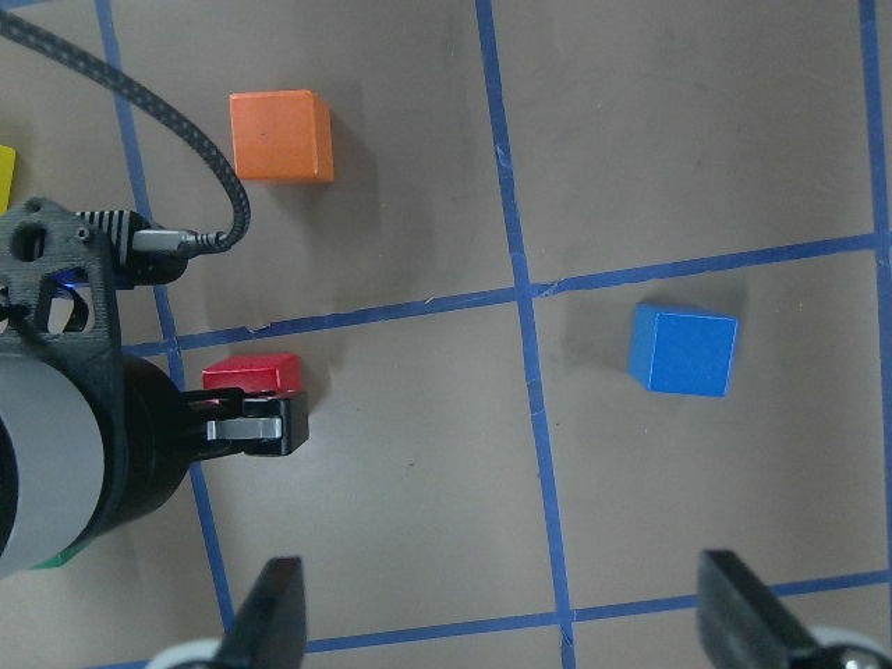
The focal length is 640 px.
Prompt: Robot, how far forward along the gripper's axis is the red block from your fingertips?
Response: roughly 0.250 m

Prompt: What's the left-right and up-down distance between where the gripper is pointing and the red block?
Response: 0.123 m left and 0.011 m up

